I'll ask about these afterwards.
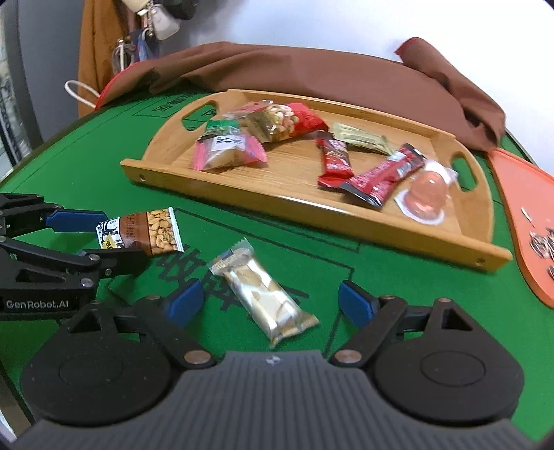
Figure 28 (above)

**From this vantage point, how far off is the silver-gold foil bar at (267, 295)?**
around 5.8 inches

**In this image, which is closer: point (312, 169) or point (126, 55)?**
point (312, 169)

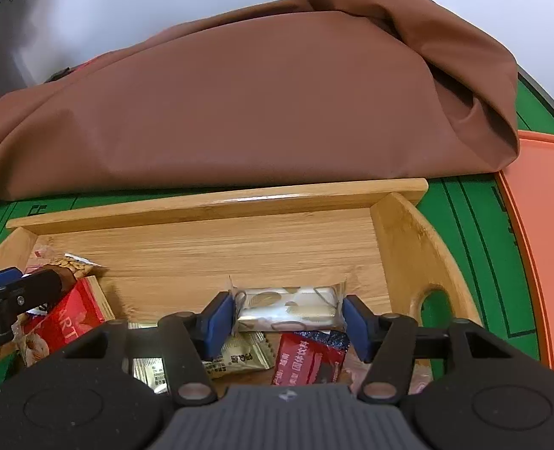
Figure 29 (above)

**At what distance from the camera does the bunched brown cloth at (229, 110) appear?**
around 9.7 inches

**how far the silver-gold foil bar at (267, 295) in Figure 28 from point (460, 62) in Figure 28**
around 37.7 inches

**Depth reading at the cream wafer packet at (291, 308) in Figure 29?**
around 5.6 inches

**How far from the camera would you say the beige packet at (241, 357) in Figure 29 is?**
around 6.1 inches

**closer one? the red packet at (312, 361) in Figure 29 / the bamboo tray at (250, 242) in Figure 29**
the red packet

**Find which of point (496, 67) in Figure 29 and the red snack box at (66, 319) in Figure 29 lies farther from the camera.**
point (496, 67) in Figure 29

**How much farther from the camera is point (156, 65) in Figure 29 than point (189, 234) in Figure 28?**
2.4 inches

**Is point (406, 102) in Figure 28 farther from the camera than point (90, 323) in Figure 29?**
yes

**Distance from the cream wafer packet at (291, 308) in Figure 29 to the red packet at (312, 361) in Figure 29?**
around 1.2 inches

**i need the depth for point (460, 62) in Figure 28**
around 22.6 inches

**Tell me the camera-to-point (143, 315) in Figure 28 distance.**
around 3.0 inches

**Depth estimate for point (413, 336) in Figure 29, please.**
around 3.1 inches

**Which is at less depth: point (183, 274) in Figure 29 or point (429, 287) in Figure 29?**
point (429, 287) in Figure 29

